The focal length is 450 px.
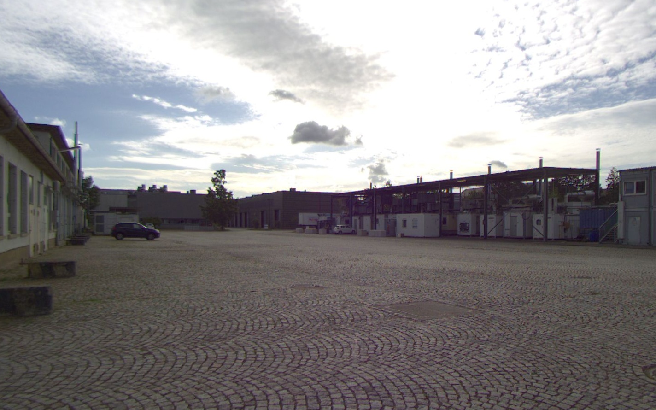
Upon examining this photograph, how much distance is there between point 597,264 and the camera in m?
14.8

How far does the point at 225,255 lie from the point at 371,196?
59759mm

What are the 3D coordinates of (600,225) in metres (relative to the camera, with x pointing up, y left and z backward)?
(-1.78, -24.58, -39.43)

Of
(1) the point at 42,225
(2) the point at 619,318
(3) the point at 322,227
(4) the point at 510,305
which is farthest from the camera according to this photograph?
(3) the point at 322,227

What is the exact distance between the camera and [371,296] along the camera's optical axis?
8.74m

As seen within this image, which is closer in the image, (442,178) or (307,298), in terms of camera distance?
(307,298)

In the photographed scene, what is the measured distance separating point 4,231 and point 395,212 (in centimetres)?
4976

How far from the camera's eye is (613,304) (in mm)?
7785

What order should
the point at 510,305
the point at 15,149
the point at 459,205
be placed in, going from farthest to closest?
the point at 459,205 > the point at 15,149 > the point at 510,305

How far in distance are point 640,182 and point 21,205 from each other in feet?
136

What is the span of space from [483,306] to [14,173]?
16.3 metres

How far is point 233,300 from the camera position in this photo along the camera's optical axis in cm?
822

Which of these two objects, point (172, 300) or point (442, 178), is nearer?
point (172, 300)

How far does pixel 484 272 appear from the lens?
12.8m

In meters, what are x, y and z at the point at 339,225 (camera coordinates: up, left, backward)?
(-3.19, -2.00, -73.98)

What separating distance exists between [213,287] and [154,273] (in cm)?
300

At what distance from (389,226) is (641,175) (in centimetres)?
3159

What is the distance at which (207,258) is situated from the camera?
1859 centimetres

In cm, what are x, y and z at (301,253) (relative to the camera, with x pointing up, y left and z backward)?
(-221, 121, -2162)

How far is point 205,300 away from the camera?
834 cm

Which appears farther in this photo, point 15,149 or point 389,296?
point 15,149

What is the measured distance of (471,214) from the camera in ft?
179

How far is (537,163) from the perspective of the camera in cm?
5313
